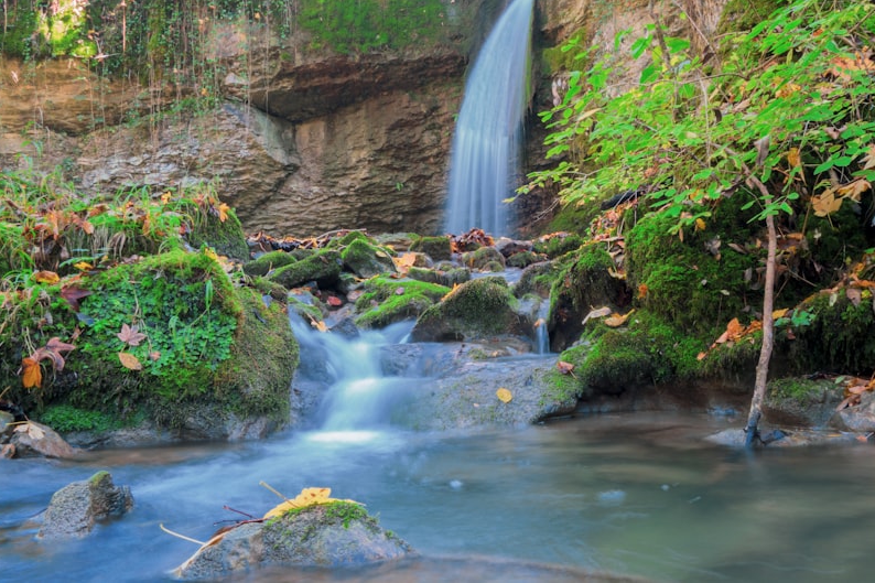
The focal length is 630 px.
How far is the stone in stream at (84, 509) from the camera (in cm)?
239.5
